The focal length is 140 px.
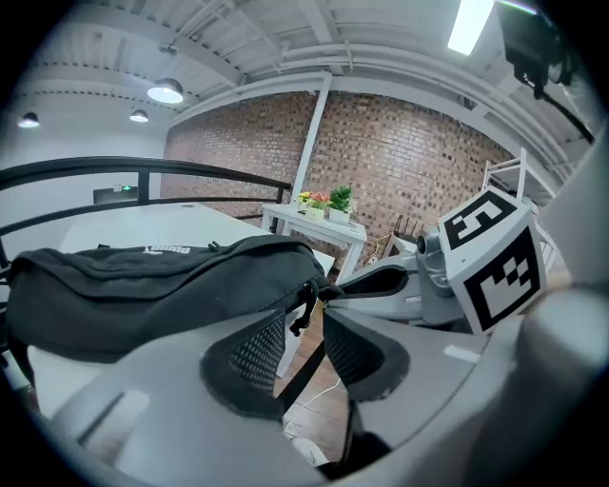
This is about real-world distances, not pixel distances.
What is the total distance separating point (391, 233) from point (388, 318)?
1.677m

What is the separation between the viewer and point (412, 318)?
8.9 centimetres

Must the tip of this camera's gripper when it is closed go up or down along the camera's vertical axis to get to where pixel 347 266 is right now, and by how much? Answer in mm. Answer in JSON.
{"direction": "down", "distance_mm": 126}

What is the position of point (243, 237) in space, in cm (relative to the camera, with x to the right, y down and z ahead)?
(-18.9, -1.2, 42.2)

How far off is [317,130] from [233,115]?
6.168 feet

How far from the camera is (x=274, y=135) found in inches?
71.43

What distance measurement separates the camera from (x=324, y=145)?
1582 millimetres

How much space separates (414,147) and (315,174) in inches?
48.02

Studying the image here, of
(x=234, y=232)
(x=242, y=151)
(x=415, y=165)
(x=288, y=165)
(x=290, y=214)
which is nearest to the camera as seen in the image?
(x=234, y=232)

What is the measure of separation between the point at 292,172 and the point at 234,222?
156.3cm

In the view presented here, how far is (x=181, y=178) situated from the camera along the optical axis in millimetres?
3038

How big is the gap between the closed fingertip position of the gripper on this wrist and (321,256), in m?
0.318

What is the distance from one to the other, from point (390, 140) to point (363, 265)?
154.0 centimetres

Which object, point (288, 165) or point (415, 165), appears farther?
point (288, 165)

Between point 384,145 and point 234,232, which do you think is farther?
point 384,145

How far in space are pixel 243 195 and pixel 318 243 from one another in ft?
4.935

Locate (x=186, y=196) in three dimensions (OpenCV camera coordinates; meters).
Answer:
(-3.047, -1.162, 3.025)

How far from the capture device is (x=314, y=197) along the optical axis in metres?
0.911

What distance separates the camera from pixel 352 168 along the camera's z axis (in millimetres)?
1529

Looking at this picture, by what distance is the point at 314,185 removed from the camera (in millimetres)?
1751

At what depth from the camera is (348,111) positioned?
1364 millimetres

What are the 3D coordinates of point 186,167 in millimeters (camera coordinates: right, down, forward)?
(-711, -441, 661)

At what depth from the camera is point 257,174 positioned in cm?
206.4

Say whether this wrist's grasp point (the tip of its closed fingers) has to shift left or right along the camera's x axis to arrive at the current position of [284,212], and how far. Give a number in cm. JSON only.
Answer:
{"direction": "left", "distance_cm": 16.0}

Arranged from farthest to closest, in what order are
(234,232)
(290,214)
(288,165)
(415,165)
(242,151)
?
(242,151) → (288,165) → (415,165) → (290,214) → (234,232)

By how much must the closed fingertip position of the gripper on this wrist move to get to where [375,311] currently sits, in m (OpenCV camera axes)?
(0.051, 0.006, -0.004)

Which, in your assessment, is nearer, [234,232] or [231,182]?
[234,232]
